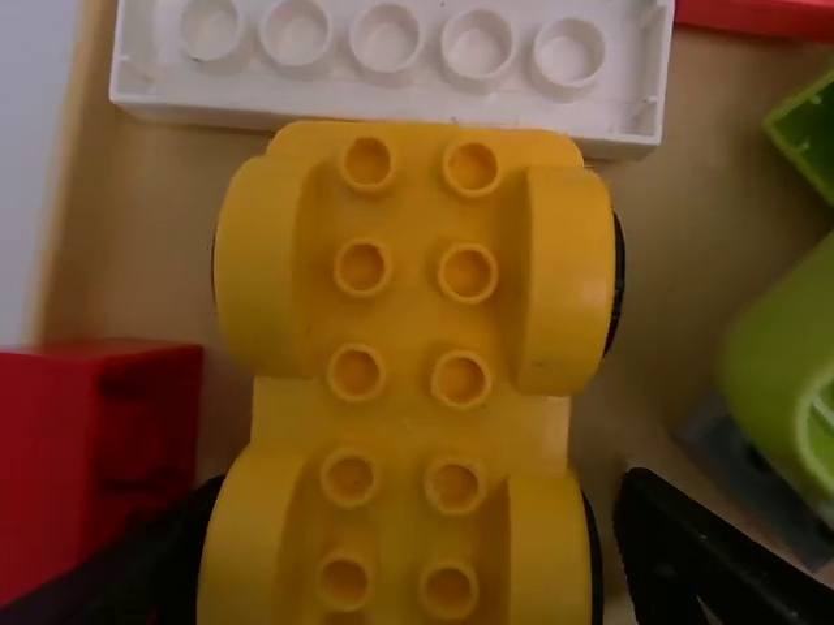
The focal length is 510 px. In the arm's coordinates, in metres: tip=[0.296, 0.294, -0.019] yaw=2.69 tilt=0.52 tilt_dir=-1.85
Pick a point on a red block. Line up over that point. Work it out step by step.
Red block: pixel (99, 416)
Going straight down, the gripper lands at: (430, 501)
Gap right in the image: about -0.046 m
Gap up in the image: about 0.019 m
Image right, in the arm's axes = (cos(yaw), sin(yaw)) = (cos(2.69), sin(2.69)) = (-0.900, 0.436)
Image up, in the arm's axes = (-sin(yaw), cos(yaw)) = (-0.436, -0.900)
Move = gap right * image right + gap up * image up = -0.046 * (-0.900, 0.436) + 0.019 * (-0.436, -0.900) = (0.033, -0.037) m
Goal = tip + move = (0.296, 0.294) + (0.033, -0.037) = (0.329, 0.257) m
Distance to move = sqrt(0.033^2 + (-0.037)^2) = 0.050 m
Lined up already (within 0.02 m)? 0.050 >= 0.02, so no
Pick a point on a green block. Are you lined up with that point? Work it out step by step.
Green block: pixel (800, 126)
Going straight down, the gripper lands at: (430, 501)
Gap right in the image: about 0.065 m
Gap up in the image: about 0.067 m
Image right, in the arm's axes = (cos(yaw), sin(yaw)) = (cos(2.69), sin(2.69)) = (-0.900, 0.436)
Image up, in the arm's axes = (-sin(yaw), cos(yaw)) = (-0.436, -0.900)
Move = gap right * image right + gap up * image up = 0.065 * (-0.900, 0.436) + 0.067 * (-0.436, -0.900) = (-0.088, -0.032) m
Goal = tip + move = (0.296, 0.294) + (-0.088, -0.032) = (0.208, 0.262) m
Distance to move = sqrt((-0.088)^2 + (-0.032)^2) = 0.094 m
Lined up (within 0.02 m)? 0.094 >= 0.02, so no
